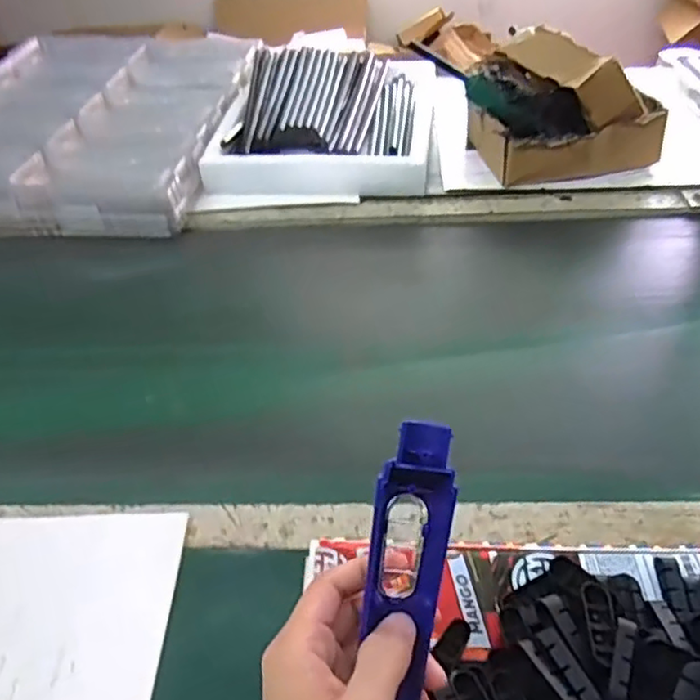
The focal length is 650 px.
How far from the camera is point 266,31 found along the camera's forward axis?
2.412 meters

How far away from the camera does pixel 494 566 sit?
431mm

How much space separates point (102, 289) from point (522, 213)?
0.499 m

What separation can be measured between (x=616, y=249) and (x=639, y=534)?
407 mm

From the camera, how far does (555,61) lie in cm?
82.2

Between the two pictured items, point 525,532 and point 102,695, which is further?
point 525,532

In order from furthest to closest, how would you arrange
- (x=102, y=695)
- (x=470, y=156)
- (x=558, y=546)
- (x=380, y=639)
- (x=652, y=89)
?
(x=652, y=89)
(x=470, y=156)
(x=558, y=546)
(x=102, y=695)
(x=380, y=639)

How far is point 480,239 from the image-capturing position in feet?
2.532

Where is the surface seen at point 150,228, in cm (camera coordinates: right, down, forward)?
(-23.8, -14.4, 77.8)

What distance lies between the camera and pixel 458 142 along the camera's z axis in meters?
0.952

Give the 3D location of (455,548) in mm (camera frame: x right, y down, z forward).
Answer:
(70, 133, 439)

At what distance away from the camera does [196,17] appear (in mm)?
2425

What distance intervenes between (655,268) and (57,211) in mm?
689

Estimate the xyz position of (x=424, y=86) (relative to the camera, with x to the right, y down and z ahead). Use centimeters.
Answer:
(11.5, -41.0, 101.6)

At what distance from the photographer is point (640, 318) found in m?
0.706

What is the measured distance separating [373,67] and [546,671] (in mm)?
920

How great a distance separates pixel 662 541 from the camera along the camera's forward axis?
17.61 inches

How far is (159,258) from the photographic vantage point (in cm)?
77.0

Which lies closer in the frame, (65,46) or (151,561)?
(151,561)

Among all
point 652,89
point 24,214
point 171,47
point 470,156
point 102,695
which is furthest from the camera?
point 171,47

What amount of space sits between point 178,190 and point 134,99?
338 millimetres

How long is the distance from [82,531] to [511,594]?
30.0 centimetres

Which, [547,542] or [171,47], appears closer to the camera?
[547,542]
